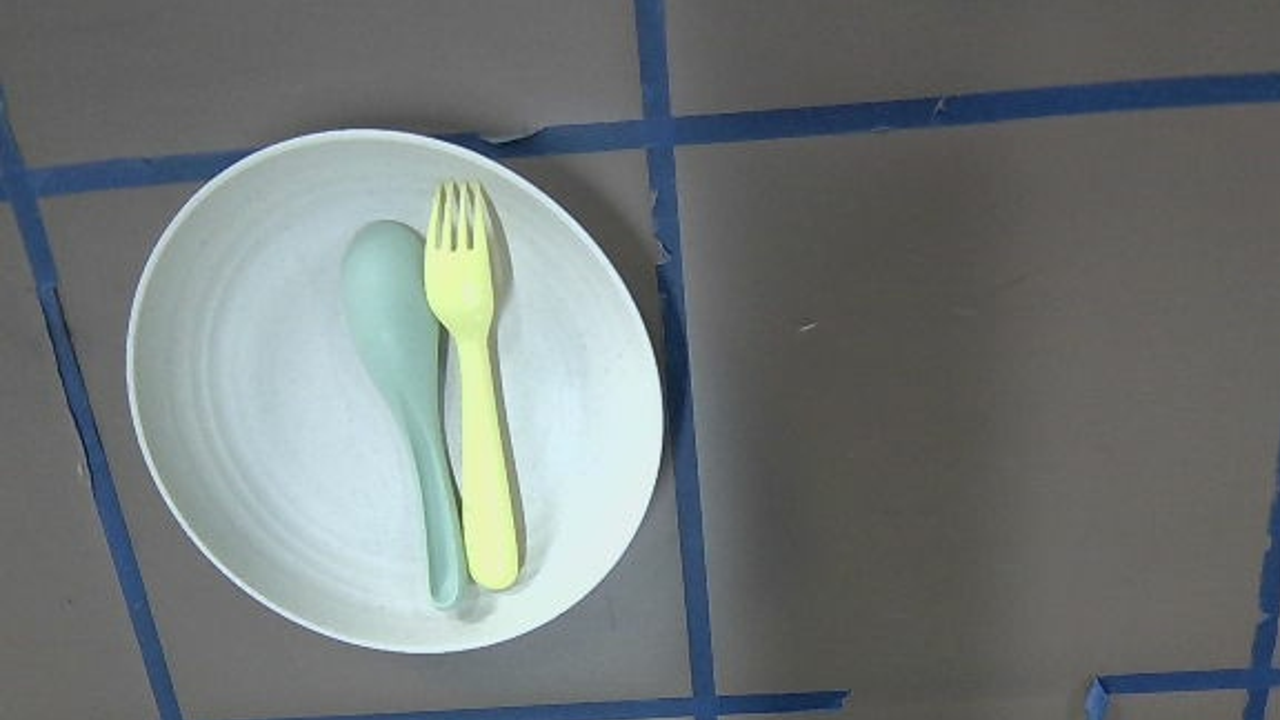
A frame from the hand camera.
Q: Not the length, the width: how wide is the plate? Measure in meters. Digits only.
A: 0.198
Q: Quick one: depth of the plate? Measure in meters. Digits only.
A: 0.406
